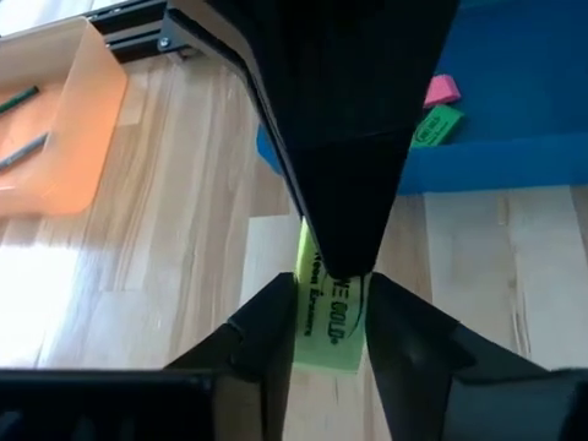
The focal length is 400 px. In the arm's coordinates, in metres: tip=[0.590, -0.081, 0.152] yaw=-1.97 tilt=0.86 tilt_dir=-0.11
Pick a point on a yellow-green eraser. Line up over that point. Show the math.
Yellow-green eraser: pixel (326, 321)
Spot straight below the gripper: (335, 293)
Offset right in the image ≈ -0.001 m
Offset up in the image ≈ -0.009 m
Image right, in the arm's axes = (cos(yaw), sin(yaw)) = (cos(-1.97), sin(-1.97)) = (-0.389, -0.921)
Image up, in the arm's axes = (-sin(yaw), cos(yaw)) = (0.921, -0.389)
Move = offset right · image right + offset up · image up = -0.001 · (-0.389, -0.921) + (-0.009) · (0.921, -0.389) = (-0.008, 0.004) m
New position = tip + move = (0.590, -0.081) + (-0.008, 0.004) = (0.582, -0.077) m
Length of the move = √((-0.008)² + 0.004²) = 0.009 m
Already lined up (within 0.02 m)? 0.009 < 0.02, so yes
